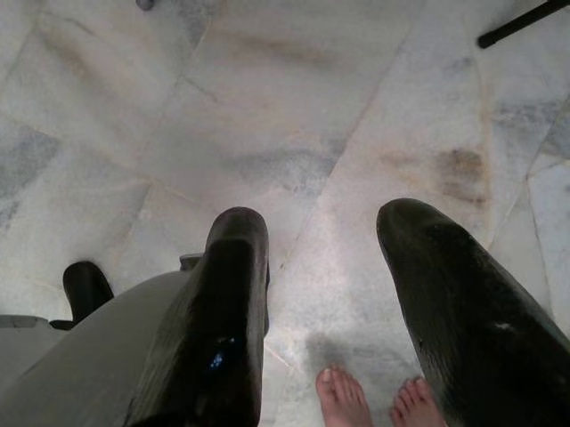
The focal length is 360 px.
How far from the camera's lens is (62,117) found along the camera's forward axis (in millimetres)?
636

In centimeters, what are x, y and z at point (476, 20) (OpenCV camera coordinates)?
(35.2, -35.1, 65.9)

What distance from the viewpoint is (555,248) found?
0.66 meters

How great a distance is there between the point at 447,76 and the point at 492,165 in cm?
18.4

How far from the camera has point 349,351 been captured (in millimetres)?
637

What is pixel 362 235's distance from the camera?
64.2 cm

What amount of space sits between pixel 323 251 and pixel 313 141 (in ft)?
0.65

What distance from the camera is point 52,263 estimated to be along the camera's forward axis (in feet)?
2.06

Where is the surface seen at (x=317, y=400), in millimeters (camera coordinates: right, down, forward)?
(56, 340, 635)

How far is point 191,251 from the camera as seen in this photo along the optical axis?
633 mm

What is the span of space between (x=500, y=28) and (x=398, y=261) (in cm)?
72.2

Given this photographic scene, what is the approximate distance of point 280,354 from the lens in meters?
0.63

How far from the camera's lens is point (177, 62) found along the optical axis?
64.0 centimetres

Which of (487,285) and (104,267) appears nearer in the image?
(487,285)

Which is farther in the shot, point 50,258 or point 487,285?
point 50,258

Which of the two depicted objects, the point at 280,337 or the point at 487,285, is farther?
the point at 280,337

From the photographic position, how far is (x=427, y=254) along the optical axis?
71 mm

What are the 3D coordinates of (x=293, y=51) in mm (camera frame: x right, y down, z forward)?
(14, -287, 645)

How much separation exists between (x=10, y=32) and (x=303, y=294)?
0.70m

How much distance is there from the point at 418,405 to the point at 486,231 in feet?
1.07

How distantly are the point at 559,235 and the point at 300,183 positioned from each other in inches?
19.28
